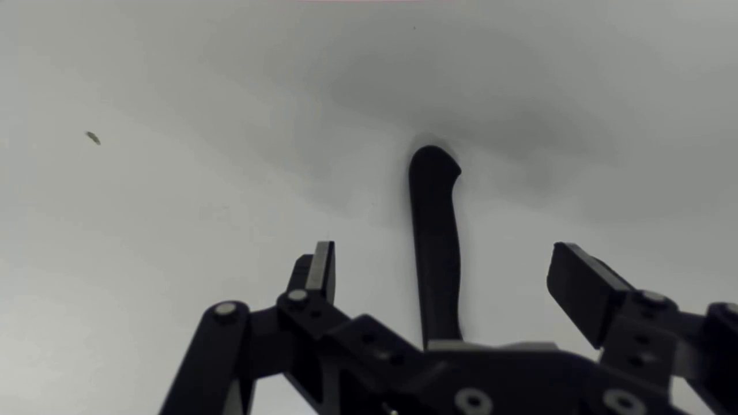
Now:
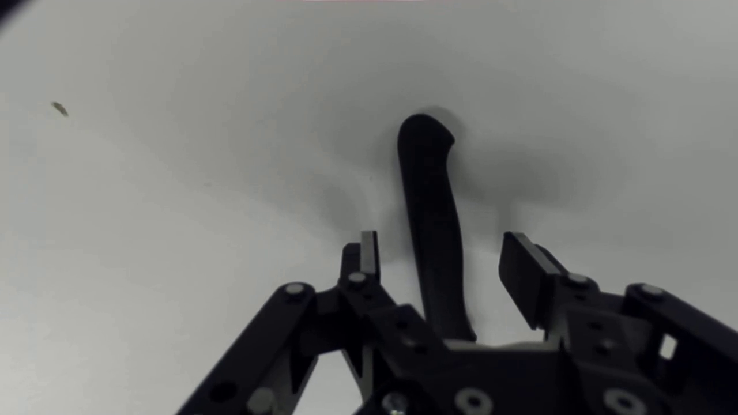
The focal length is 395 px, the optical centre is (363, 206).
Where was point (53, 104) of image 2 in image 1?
[87, 133]
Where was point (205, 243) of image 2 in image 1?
[226, 262]
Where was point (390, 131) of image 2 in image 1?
[399, 161]
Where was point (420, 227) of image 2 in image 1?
[426, 251]
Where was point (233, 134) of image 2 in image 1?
[252, 162]
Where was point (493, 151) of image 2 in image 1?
[495, 180]
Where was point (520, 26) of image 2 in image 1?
[524, 61]
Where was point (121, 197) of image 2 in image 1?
[149, 219]
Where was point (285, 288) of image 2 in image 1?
on the gripper
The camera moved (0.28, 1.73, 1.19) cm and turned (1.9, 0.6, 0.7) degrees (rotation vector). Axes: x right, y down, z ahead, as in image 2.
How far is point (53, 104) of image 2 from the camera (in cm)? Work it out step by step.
Match in image 1: (87, 133)
Lens distortion: small
Without the rotation = (87, 133) rotated by (-1.9, -0.6, -0.7) degrees = (82, 149)
Shift in y = 149 - 104 = 45 px
Pixels from centre = 149 - 206 = -57 px
Depth = (focal length * move down - pixels from centre * move ahead) / shift = (395 * 1.73 - (-57) * 1.19) / 45 = (683.35 - (-67.83)) / 45 = 751.18 / 45 = 16.7 cm
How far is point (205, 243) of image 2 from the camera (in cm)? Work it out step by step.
Match in image 1: (226, 262)
Lens distortion: small
Without the rotation = (226, 262) rotated by (-1.9, -0.6, -0.7) degrees = (221, 277)
Shift in y = 277 - 243 = 34 px
Pixels from centre = 277 - 206 = 71 px
Depth = (focal length * move down - pixels from centre * move ahead) / shift = (395 * 1.73 - 71 * 1.19) / 34 = (683.35 - 84.49) / 34 = 598.86 / 34 = 17.6 cm
